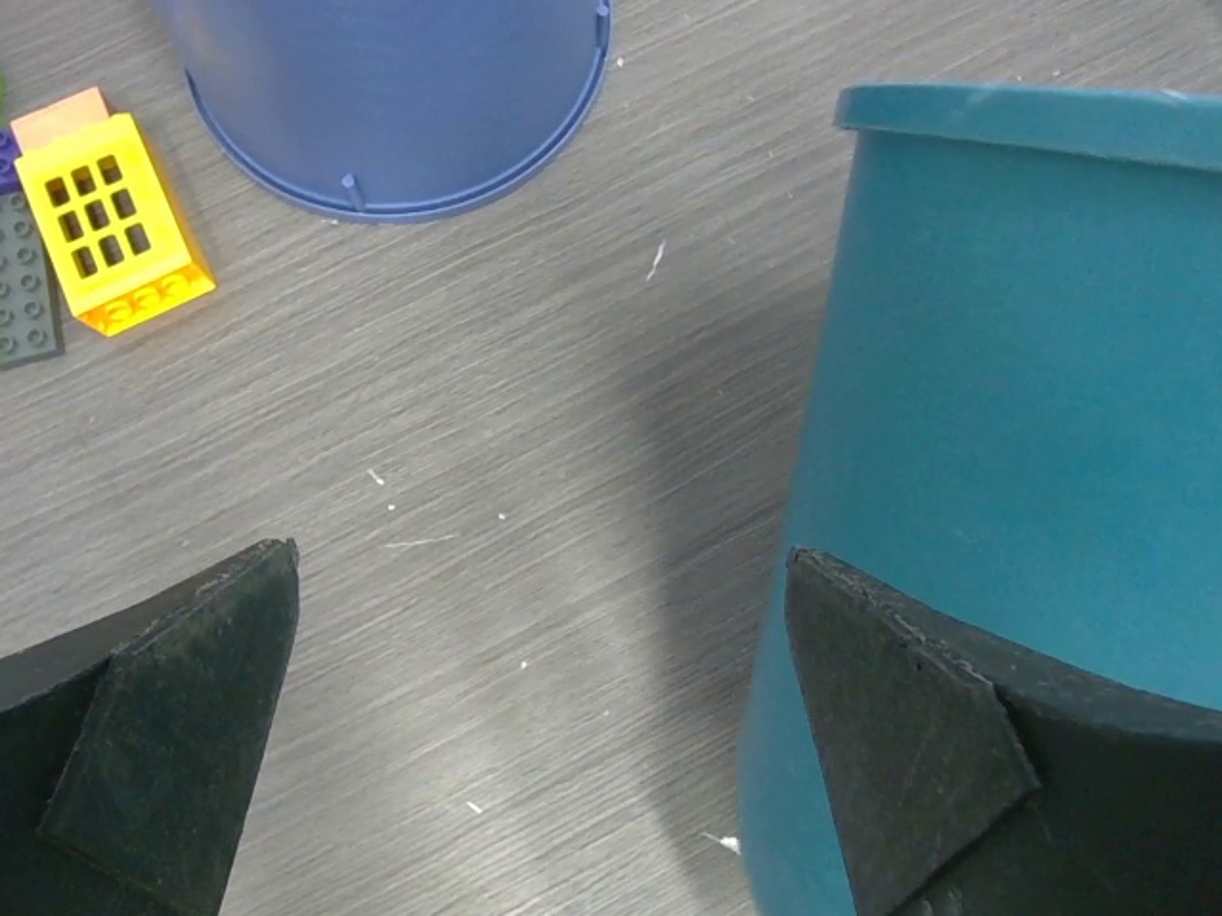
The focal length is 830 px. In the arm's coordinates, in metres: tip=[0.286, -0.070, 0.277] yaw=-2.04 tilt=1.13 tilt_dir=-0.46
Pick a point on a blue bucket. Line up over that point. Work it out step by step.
Blue bucket: pixel (392, 104)
Going straight down, the gripper lands at: (558, 636)
Error right in the image ≈ -0.072 m
Error up in the image ≈ 0.230 m
Image right, in the arm's axes = (cos(yaw), sin(yaw)) = (cos(-2.04), sin(-2.04)) = (-0.452, -0.892)
Image up, in the arm's axes = (-sin(yaw), cos(yaw)) = (0.892, -0.452)
Move = error right · image right + error up · image up = -0.072 · (-0.452, -0.892) + 0.230 · (0.892, -0.452) = (0.238, -0.040) m
Goal = tip + move = (0.286, -0.070) + (0.238, -0.040) = (0.524, -0.110) m
Distance to move = √(0.238² + (-0.040)²) = 0.241 m
Lined up already (within 0.02 m)? 0.241 ≥ 0.02, so no
